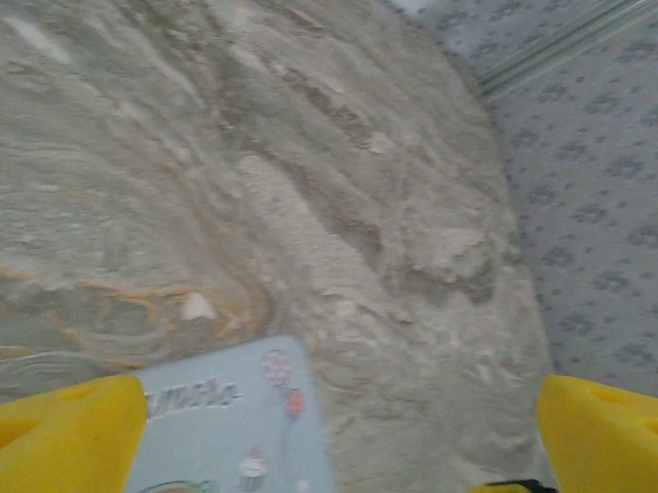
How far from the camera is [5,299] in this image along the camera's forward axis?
0.19 metres

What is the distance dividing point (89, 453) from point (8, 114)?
0.21 m

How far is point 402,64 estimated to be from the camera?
0.55 meters

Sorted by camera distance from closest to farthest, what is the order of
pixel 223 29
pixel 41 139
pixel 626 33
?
pixel 41 139 < pixel 223 29 < pixel 626 33

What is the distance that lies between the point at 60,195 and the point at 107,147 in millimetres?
42

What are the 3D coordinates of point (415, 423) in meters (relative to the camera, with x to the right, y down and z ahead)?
(0.075, 0.162, 0.368)

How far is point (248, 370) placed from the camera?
18.2cm

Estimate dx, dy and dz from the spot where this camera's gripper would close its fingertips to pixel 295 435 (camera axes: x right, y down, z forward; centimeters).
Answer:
(-1.9, 5.4, 9.7)

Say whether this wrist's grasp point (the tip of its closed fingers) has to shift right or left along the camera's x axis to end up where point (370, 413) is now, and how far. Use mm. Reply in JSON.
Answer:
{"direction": "right", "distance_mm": 29}

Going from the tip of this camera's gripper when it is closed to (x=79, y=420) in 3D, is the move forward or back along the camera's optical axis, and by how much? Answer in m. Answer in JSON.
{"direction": "back", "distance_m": 0.021}

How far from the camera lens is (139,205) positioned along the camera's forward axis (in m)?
0.24

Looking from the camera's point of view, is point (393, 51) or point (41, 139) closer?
point (41, 139)

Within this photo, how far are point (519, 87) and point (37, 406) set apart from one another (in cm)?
87.3

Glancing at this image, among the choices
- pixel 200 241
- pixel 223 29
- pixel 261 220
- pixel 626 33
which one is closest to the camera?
pixel 200 241

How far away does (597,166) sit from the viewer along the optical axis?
66.6cm

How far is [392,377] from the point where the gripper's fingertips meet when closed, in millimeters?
286

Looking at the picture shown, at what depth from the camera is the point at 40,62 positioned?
22.7cm

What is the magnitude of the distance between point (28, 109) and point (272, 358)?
0.620 ft

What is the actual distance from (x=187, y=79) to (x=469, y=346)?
1.305 ft

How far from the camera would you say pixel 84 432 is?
7.4 cm

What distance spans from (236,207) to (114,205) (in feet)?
0.27

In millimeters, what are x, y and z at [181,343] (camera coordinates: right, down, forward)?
(-91, 58, 240)

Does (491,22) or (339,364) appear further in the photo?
(491,22)

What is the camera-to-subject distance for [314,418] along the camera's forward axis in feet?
0.66

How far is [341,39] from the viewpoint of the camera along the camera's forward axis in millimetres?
457

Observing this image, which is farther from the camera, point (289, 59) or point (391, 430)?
point (289, 59)

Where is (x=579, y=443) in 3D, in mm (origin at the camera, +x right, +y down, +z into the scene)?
(48, 39, 79)
